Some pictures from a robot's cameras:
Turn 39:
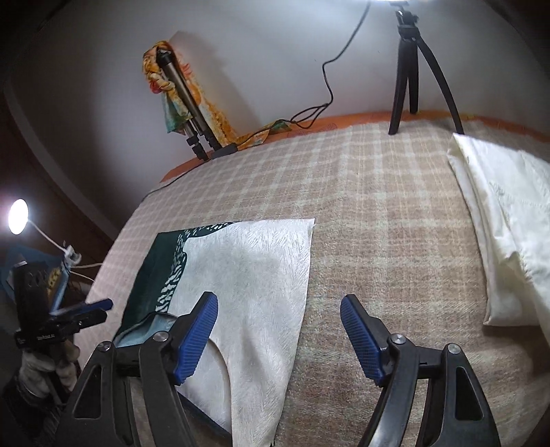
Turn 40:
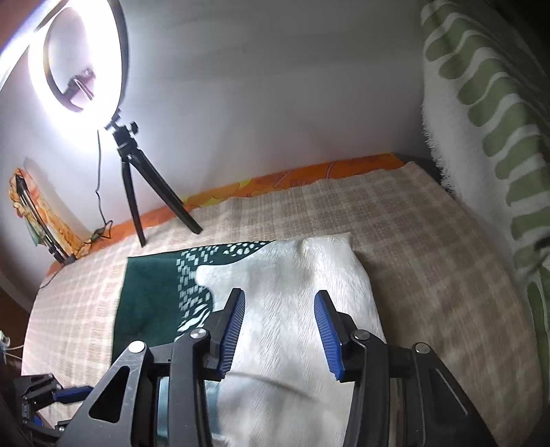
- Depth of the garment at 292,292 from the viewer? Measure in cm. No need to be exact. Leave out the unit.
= 16
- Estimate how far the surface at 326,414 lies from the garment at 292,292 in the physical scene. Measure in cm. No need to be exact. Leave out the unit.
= 10
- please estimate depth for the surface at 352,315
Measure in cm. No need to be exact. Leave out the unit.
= 14
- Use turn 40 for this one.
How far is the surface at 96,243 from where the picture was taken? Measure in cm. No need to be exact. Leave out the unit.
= 40
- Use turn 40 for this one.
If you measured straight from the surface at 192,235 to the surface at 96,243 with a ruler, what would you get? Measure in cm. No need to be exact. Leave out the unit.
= 34
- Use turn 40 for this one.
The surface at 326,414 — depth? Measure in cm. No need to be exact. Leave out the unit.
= 10
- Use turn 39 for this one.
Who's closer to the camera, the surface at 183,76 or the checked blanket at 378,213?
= checked blanket at 378,213
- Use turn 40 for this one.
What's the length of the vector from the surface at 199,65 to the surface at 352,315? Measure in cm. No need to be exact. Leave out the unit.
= 40
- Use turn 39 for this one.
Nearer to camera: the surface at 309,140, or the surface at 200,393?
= surface at 200,393
